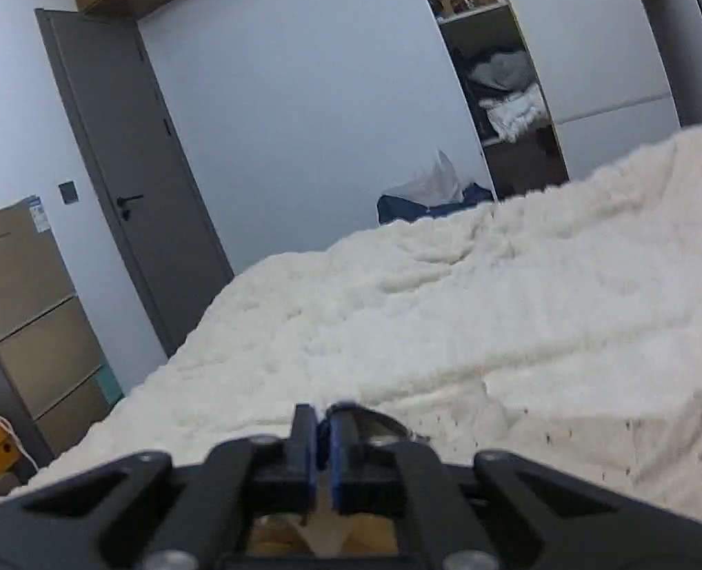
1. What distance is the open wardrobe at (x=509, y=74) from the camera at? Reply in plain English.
2.00 m from the camera.
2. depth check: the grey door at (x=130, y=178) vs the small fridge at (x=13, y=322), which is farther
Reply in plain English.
Probably the grey door.
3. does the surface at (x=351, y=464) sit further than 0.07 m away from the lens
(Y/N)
Y
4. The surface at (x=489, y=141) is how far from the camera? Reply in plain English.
2.09 m.
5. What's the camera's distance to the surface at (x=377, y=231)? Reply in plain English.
1.47 m, roughly.
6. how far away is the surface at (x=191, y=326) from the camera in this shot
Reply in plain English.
Looks like 2.55 m.
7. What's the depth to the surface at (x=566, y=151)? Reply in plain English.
Close to 1.92 m.
